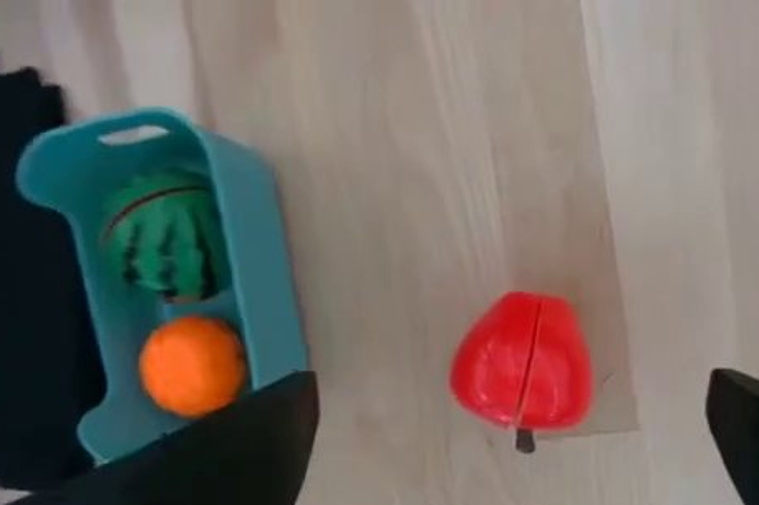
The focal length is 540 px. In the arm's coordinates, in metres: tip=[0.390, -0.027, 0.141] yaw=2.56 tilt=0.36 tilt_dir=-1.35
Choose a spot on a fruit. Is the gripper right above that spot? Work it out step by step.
Fruit: pixel (522, 365)
Spot straight below the gripper: (558, 316)
Error right in the picture ≈ -0.011 m
Error up in the picture ≈ -0.017 m
Picture right, in the arm's axes = (cos(yaw), sin(yaw)) = (cos(2.56), sin(2.56)) = (-0.836, 0.549)
Picture up, in the arm's axes = (-sin(yaw), cos(yaw)) = (-0.549, -0.836)
Move = error right × picture right + error up × picture up = -0.011 × (-0.836, 0.549) + (-0.017) × (-0.549, -0.836) = (0.019, 0.008) m
New position = tip + move = (0.390, -0.027) + (0.019, 0.008) = (0.409, -0.019) m
Length of the move = √(0.019² + 0.008²) = 0.021 m
Lined up (within 0.02 m)? 0.021 ≥ 0.02, so no
